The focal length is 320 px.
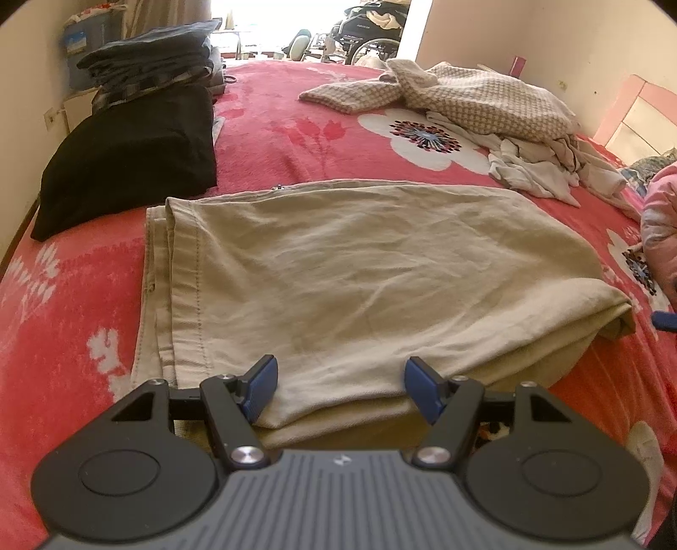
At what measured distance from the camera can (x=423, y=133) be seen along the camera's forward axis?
1.556ft

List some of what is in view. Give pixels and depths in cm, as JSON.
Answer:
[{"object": "khaki trousers", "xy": [360, 271], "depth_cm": 21.2}, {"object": "bed", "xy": [275, 136], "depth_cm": 36.9}, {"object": "black garment", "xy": [127, 157], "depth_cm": 25.0}]

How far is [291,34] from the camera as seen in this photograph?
189.4 centimetres

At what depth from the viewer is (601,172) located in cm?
55.6

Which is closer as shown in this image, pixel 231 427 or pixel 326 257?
pixel 231 427

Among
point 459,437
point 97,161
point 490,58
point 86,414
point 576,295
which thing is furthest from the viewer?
point 490,58

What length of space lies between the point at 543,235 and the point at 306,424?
26.6cm

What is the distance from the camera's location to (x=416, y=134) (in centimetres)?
45.8

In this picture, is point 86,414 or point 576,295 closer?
point 86,414

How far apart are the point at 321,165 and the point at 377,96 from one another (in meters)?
0.289

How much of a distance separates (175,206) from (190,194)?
3.57 inches

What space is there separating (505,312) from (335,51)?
2326 millimetres

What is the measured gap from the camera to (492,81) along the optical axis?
1.703ft

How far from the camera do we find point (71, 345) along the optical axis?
0.161 meters

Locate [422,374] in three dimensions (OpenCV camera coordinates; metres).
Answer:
(0.032, 0.033, 0.120)

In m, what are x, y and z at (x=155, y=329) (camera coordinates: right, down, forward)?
(-0.106, 0.022, 0.160)

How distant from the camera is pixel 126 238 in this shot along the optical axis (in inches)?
8.98

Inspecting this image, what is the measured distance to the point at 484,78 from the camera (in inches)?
21.14
